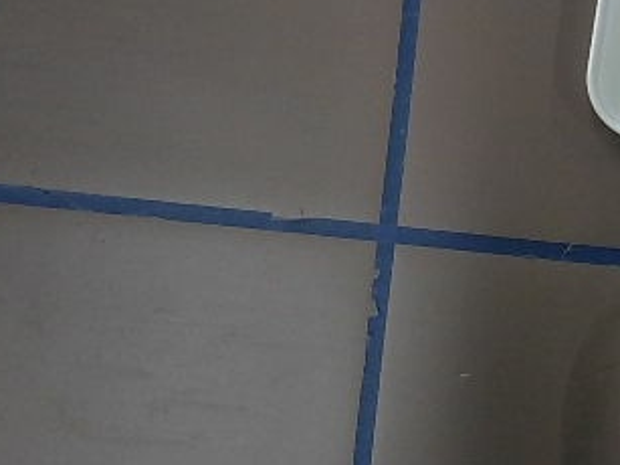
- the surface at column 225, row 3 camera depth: 52.1 centimeters
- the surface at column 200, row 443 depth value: 53.9 centimeters
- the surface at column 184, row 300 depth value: 53.4 centimeters
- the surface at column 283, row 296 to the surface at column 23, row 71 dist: 18.9 centimeters
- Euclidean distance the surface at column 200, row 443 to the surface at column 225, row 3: 24.4 centimeters
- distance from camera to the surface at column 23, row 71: 53.8 centimeters
